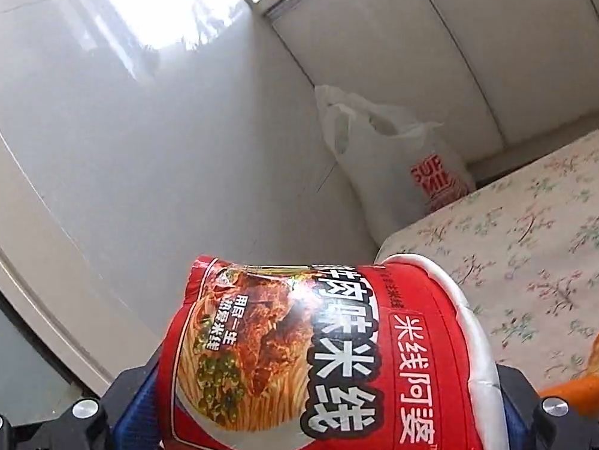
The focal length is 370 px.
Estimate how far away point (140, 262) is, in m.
0.424
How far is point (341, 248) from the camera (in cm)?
80.8
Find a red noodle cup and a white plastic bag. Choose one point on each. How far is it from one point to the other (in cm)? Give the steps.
Red noodle cup: at (334, 402), depth ≈ 7.4 cm
White plastic bag: at (401, 166), depth ≈ 81.3 cm
Offset across the image ≈ 25.7 cm
Depth offset = 81.3 - 7.4 = 73.9 cm
Total distance = √(offset across the image² + depth offset²) = √(25.7² + 73.9²) = 78.2 cm
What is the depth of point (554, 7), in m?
0.644
